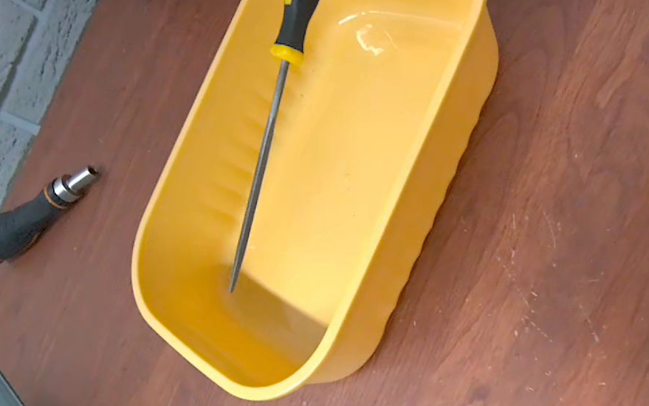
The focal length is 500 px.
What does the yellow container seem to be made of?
Smooth, glossy plastic
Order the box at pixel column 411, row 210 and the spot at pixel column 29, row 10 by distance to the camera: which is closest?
box at pixel column 411, row 210
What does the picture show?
A yellow container holding a long, thin tool with a black and yellow handle sits on a reddish-brown wood-grain surface, with another dark-handled tool to its left.
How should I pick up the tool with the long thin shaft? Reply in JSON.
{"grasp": "by the handle", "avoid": "the pointed tip", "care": "lift it clear of the rim"}
